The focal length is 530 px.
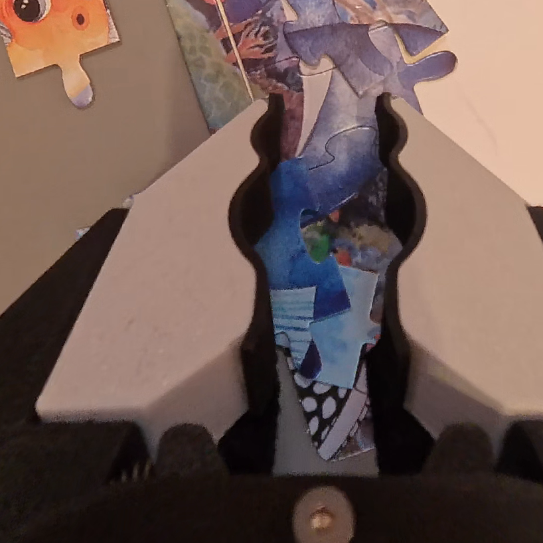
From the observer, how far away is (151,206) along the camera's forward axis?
3.77 inches

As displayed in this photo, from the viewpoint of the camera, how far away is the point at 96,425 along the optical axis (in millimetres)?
69

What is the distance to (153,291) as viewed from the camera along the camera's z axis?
82 millimetres

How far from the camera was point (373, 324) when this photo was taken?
0.542ft

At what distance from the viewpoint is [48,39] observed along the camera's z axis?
0.162m

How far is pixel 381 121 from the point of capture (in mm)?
121

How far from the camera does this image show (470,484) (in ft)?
0.184

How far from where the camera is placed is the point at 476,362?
2.75 inches
